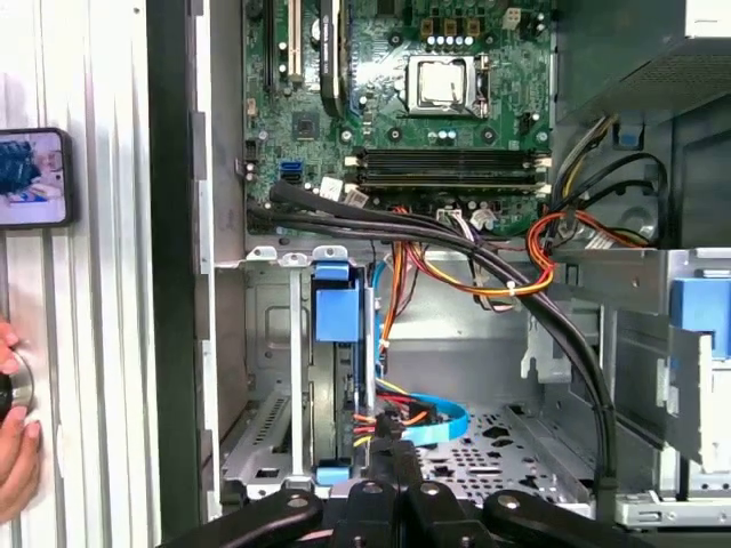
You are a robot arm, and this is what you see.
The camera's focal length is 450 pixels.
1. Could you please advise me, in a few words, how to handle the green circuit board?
Ground yourself and hold its edges.
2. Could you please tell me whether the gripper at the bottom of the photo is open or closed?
The gripper looks closed, with its black tips together.
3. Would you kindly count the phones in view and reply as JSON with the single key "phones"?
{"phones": 1}
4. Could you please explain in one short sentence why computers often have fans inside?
Fans move air through the computer to carry heat away from its parts.
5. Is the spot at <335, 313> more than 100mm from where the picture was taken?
yep
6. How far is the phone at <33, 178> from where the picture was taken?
362mm
